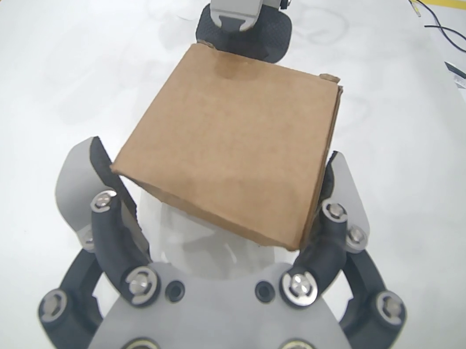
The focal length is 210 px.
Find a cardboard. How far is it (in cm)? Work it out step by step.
Location: (230, 143)
Endpoints: (140, 121), (323, 167)
Size in the image = √((323 - 140)² + (167 - 121)²) = 189 px
Real size ≈ 8.2 cm
Depth = focal length × real size / size in the image = 210 × 8.2 / 189 = 9.1 cm
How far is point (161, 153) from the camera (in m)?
0.08
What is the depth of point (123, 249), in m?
0.07
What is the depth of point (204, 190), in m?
0.08
